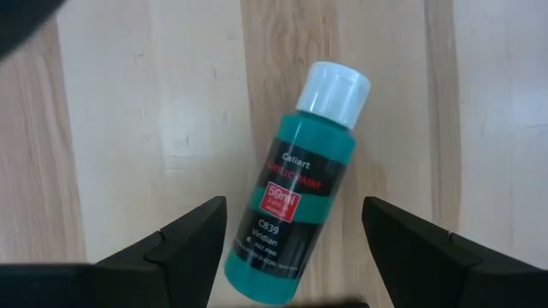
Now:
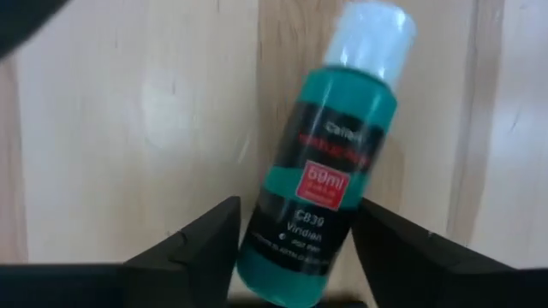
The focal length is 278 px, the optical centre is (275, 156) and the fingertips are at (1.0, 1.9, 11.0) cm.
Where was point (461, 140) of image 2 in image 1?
[433, 150]
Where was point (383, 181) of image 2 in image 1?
[368, 189]
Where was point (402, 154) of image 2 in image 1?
[382, 166]
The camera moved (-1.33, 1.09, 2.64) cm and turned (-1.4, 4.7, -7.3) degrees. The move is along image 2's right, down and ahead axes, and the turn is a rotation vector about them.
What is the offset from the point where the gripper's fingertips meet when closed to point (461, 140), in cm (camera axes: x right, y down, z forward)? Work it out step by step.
Match in image 1: (433, 150)
Lens distortion: small
Without the rotation = (433, 150) rotated by (1.4, -4.7, 7.3) degrees = (404, 161)
Parallax in x = 404 - 461 = -57 px
Pixels from centre = 404 - 275 = 129 px
Depth = (focal length × move right - pixels from centre × move ahead) / parallax = (278 × (-1.33) - 129 × 2.64) / (-57) = (-369.74 - 340.56) / (-57) = -710.3 / (-57) = 12.5 cm
Right of the camera = (x - centre x) × depth / focal length = (461 - 275) × 12.5 / 278 = 8.4 cm
Down from the camera = (y - centre y) × depth / focal length = (140 - 156) × 12.5 / 278 = -0.7 cm
Offset = (right, down, depth) - fingertips = (8.4, -0.7, 12.5) - (1.0, 1.9, 11.0) = (7.4, -2.6, 1.5) cm
Between the fingers? no
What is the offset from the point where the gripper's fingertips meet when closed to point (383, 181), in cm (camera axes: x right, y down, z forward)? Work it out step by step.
Match in image 1: (368, 189)
Lens distortion: small
Without the rotation = (368, 189) rotated by (1.4, -4.7, 7.3) degrees = (339, 191)
Parallax in x = 339 - 383 = -44 px
Pixels from centre = 339 - 275 = 64 px
Depth = (focal length × move right - pixels from centre × move ahead) / parallax = (278 × (-1.33) - 64 × 2.64) / (-44) = (-369.74 - 168.96) / (-44) = -538.7 / (-44) = 12.2 cm
Right of the camera = (x - centre x) × depth / focal length = (383 - 275) × 12.2 / 278 = 4.7 cm
Down from the camera = (y - centre y) × depth / focal length = (181 - 156) × 12.2 / 278 = 1.1 cm
Offset = (right, down, depth) - fingertips = (4.7, 1.1, 12.2) - (1.0, 1.9, 11.0) = (3.7, -0.8, 1.2) cm
Between the fingers? maybe
